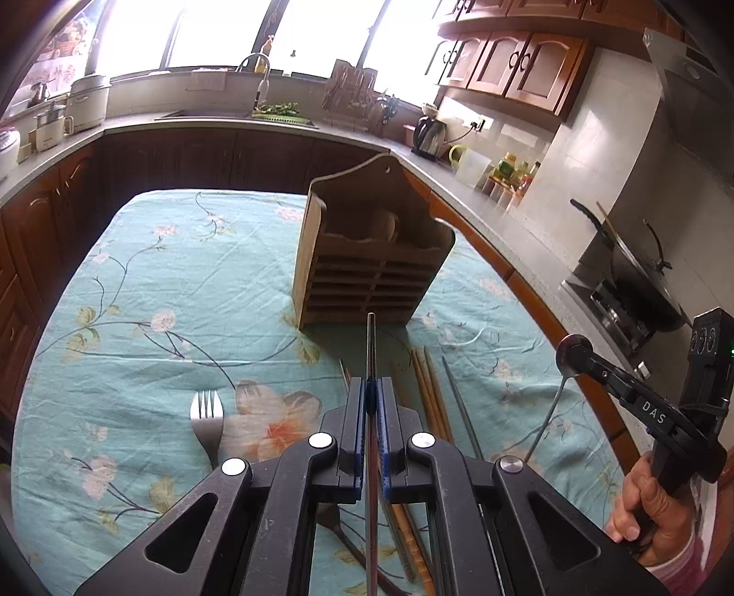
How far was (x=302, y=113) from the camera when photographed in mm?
1299

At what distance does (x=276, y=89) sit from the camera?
119.5cm

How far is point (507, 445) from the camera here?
0.272 meters

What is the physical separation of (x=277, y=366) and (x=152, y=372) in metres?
0.132

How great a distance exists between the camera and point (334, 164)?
3.439 ft

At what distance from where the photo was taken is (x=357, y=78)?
3.969ft

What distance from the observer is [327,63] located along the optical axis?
1.220 meters

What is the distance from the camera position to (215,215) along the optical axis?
17.95 inches

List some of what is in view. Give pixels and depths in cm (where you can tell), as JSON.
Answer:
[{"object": "wok", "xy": [641, 276]}, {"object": "wooden slatted utensil holder", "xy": [367, 256]}, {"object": "thin metal utensil", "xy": [370, 340]}, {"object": "metal chopstick", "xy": [463, 407], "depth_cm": 30.1}, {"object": "table", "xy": [160, 297], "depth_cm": 29.3}, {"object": "fork", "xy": [207, 412], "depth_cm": 21.8}]

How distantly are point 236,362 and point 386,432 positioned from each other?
0.231m

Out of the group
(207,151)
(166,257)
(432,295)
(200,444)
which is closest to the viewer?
(200,444)

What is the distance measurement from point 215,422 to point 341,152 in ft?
3.467

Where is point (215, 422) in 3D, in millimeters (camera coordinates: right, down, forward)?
(-130, 102, 215)

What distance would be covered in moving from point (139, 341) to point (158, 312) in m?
0.047

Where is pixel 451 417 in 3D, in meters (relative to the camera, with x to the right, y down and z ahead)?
(0.091, 0.121, 0.288)

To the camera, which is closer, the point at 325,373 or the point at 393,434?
the point at 393,434

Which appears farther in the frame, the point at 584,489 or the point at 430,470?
the point at 584,489

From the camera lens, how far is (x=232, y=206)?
1.617 feet
